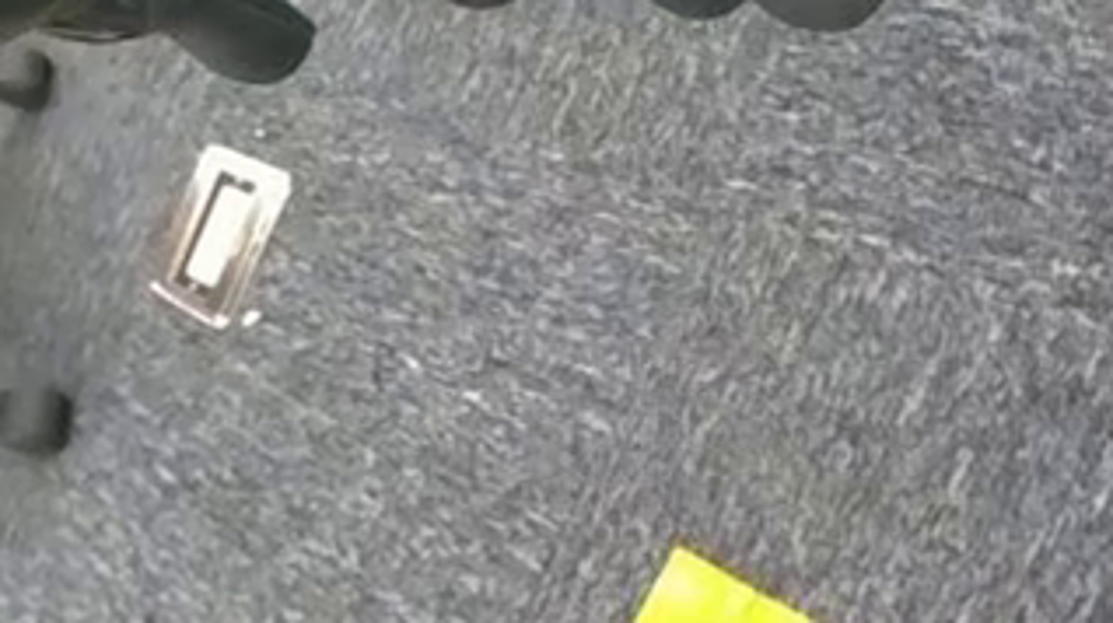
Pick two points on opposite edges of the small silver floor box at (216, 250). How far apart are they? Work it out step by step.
Physical span ~ 9.8 cm
Endpoints: (193, 315), (249, 157)
Apparent span = sqrt((249 - 193)**2 + (315 - 157)**2) = 168 px
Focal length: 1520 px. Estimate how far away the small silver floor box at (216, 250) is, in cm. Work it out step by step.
Depth = focal length * physical span / apparent span = 1520 * 9.8 / 168 = 88.7 cm
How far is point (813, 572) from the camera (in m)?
0.60
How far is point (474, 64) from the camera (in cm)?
77.4
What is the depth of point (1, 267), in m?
1.06
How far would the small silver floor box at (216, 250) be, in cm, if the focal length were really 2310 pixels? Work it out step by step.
Depth = focal length * physical span / apparent span = 2310 * 9.8 / 168 = 134.8 cm
